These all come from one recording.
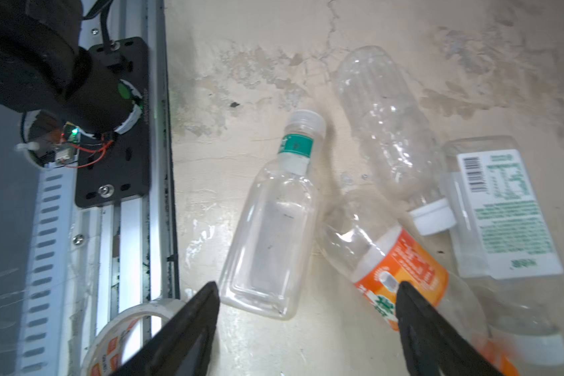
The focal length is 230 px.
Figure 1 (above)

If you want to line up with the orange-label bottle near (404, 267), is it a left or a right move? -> Right.
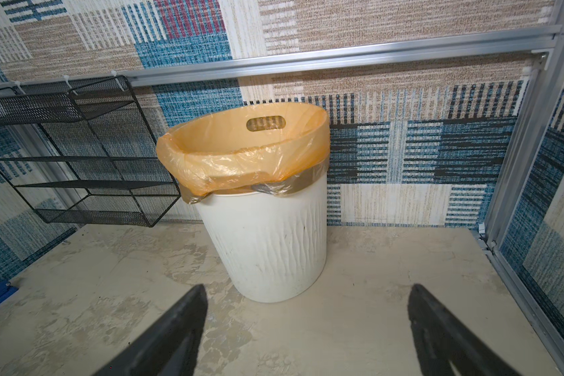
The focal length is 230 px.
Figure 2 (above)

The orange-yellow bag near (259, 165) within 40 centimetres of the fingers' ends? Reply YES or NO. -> YES.
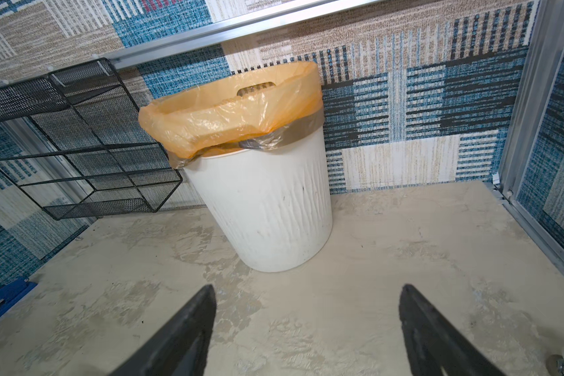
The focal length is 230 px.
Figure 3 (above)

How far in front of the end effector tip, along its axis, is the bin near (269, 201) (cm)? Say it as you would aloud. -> Twenty-one centimetres.
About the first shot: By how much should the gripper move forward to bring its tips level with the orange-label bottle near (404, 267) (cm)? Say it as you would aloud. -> Five centimetres.
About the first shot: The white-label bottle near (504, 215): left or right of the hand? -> Right.
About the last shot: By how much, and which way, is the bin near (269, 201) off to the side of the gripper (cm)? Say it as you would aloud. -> Five centimetres to the left.
